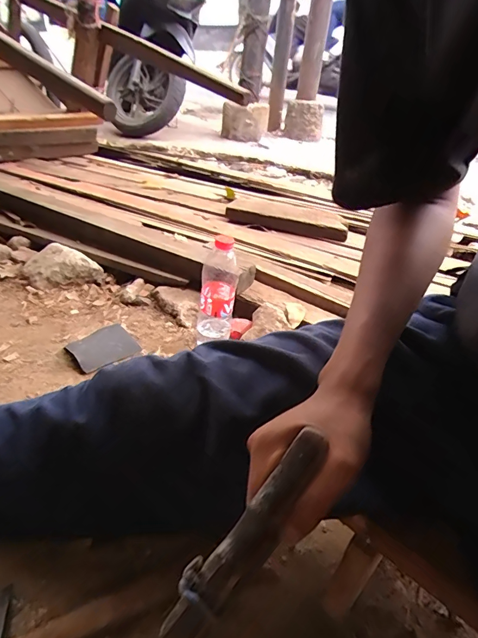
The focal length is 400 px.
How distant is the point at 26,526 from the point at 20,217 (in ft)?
3.076

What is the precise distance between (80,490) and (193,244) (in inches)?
27.60

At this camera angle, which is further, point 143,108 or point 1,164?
point 143,108

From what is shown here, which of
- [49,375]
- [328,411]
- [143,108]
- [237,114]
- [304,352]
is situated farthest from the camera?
[237,114]

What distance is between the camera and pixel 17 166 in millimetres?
1656

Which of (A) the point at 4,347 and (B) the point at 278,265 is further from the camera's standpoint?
(B) the point at 278,265

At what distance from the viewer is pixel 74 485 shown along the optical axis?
16.46 inches

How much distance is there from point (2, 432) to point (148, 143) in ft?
6.911

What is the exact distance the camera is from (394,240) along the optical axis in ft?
1.187

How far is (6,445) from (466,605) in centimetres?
45.5

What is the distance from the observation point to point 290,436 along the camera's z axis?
259mm

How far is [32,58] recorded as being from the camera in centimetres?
179.4

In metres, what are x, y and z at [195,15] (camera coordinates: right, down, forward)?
(-0.232, -1.610, 2.104)

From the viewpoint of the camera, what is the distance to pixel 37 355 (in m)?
0.725

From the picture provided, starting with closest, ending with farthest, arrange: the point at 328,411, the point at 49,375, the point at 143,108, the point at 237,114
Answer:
1. the point at 328,411
2. the point at 49,375
3. the point at 143,108
4. the point at 237,114

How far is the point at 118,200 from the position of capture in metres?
1.411

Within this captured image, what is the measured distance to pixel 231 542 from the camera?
0.232 meters

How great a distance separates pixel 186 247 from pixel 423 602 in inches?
32.57

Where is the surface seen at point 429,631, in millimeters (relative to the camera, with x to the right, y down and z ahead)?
(192, 315, 400)

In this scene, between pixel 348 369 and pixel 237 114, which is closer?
pixel 348 369

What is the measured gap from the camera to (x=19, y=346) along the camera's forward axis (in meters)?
0.742

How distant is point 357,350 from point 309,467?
103 mm

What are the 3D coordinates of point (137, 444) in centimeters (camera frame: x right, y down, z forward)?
(-9.8, 12.1, 38.2)
